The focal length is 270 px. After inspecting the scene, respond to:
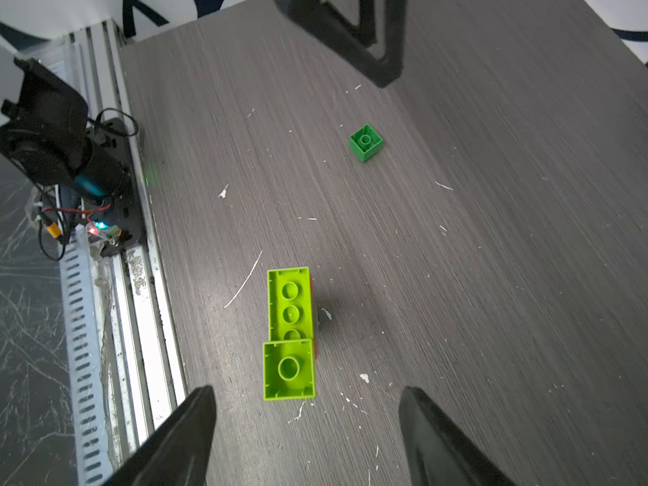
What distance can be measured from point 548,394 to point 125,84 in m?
0.694

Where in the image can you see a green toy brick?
(290, 333)

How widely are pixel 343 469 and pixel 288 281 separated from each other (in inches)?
8.03

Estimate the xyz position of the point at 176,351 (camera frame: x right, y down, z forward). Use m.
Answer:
(-0.174, 0.119, 0.312)

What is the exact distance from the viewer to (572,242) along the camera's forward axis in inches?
13.04

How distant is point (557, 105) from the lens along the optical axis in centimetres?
38.7

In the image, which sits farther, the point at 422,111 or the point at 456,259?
the point at 422,111

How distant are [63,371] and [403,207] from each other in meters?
0.450

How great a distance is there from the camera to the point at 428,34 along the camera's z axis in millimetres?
434

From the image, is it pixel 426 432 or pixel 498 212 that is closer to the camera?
pixel 426 432

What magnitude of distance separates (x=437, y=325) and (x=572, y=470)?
0.165 m

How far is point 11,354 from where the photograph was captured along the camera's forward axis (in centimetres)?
31.4

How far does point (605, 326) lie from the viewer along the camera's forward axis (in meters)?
0.304

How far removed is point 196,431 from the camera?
7.4 centimetres

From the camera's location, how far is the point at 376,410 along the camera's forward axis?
0.942 ft

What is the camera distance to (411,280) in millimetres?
325

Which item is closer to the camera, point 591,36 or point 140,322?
point 140,322

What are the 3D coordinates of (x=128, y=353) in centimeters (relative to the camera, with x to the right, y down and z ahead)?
(-23.2, 12.2, 31.2)
